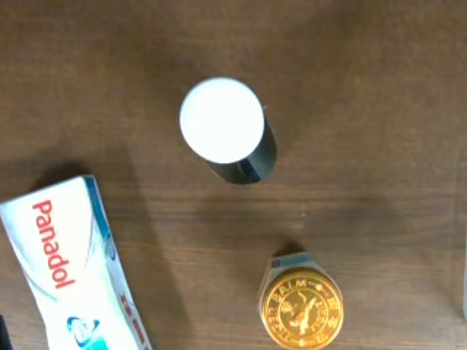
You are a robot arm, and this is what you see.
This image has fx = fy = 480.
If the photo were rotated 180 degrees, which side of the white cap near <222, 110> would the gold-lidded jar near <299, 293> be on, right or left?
left

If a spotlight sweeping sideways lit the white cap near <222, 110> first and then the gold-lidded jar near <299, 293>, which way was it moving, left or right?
right

